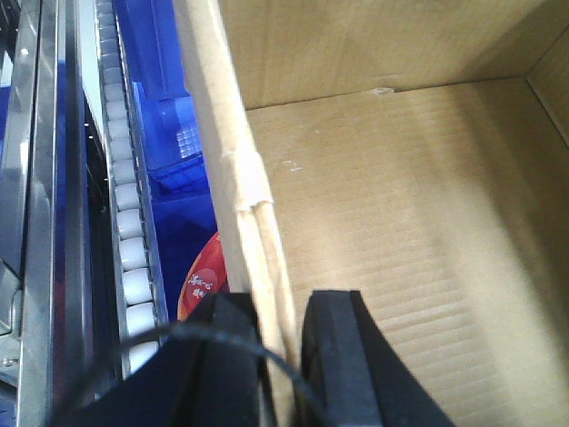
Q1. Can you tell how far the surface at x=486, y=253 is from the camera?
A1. 0.324 m

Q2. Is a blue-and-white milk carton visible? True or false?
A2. false

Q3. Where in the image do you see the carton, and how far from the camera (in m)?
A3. x=422, y=195, 0.336 m

